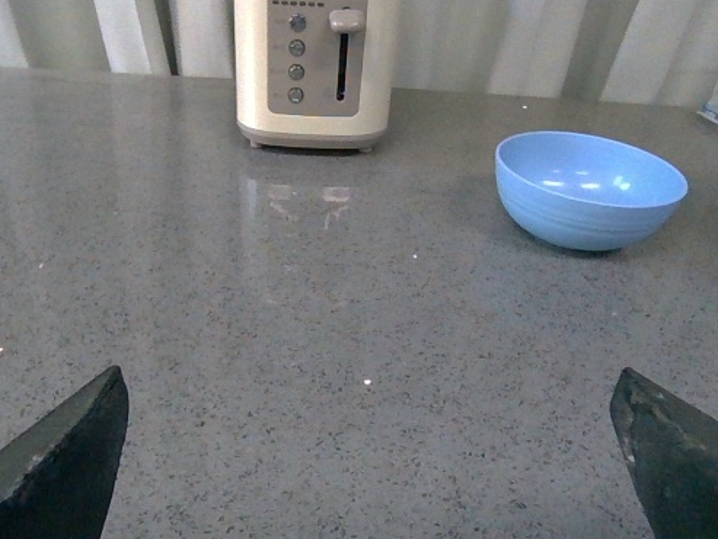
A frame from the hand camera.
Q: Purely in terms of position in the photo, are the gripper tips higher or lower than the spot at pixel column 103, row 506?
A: higher
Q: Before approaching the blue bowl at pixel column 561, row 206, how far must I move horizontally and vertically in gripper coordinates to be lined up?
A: right by 15.9 centimeters; down by 8.9 centimeters
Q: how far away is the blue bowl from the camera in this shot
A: 38.6 centimeters
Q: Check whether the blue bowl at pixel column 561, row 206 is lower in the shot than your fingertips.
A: no
